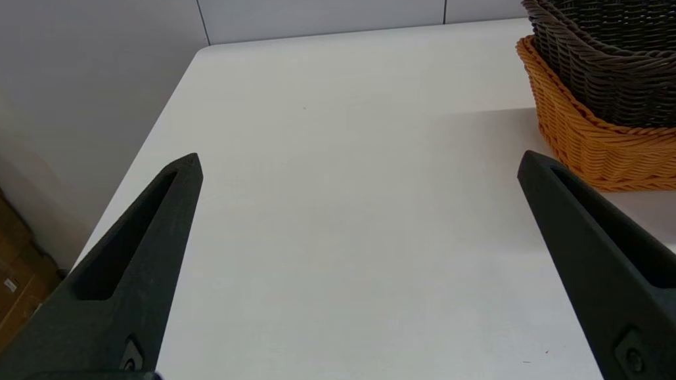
Give the depth of pixel (270, 29) relative to the camera.
The camera is separated from pixel (270, 29) by 69.1 cm.
How far is pixel (248, 14) from where the picture was taken?
The estimated depth of pixel (248, 14) from the camera is 67.3 cm.
Please tell me the depth of pixel (596, 278) as seen from the camera.
Along the camera's viewing axis, pixel (596, 278) is 8.6 cm out.
So how far away from us is pixel (350, 14) in this picture?
Along the camera's viewing axis, pixel (350, 14) is 67.6 cm out.
Please compute the straight-line distance between pixel (248, 14) and pixel (86, 118).
The actual distance between pixel (248, 14) and pixel (86, 118) is close to 39.0 cm.
I'd like the distance from the camera to pixel (620, 84).
The z-distance from the camera to pixel (620, 84) is 31.0 cm.
